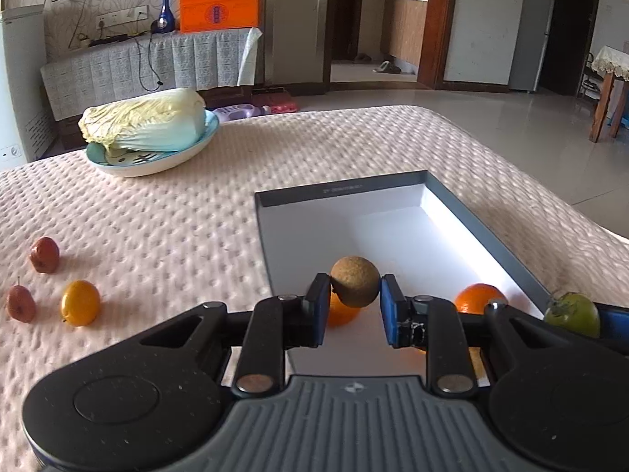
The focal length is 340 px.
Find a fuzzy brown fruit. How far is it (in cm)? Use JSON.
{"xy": [355, 278], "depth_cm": 14.4}
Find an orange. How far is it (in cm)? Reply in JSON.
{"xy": [474, 298], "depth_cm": 20.7}
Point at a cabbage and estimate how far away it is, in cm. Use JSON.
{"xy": [166, 120], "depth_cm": 37.1}
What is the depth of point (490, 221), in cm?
34.5
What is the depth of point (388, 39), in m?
3.278
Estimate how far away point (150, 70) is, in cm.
136.4
